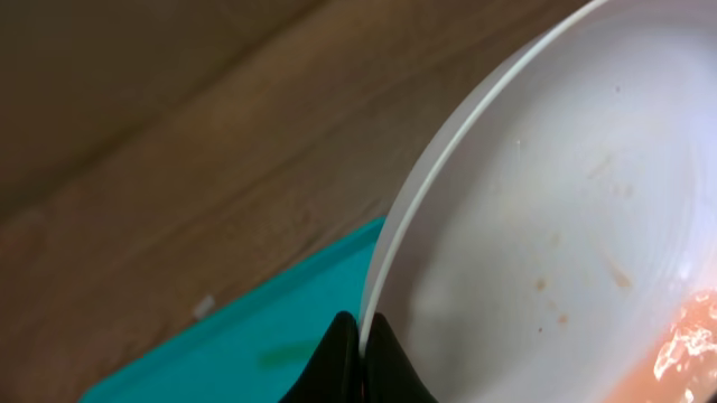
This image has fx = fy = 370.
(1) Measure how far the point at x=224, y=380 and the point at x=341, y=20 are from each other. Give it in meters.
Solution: Around 0.394 meters
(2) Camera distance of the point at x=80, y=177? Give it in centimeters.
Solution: Around 46.5 centimeters
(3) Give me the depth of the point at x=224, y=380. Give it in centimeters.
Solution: Around 33.2 centimeters
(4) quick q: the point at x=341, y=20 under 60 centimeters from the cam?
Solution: Yes
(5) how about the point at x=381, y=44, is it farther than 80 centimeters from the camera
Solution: No
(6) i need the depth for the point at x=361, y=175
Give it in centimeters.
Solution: Around 35.3 centimeters
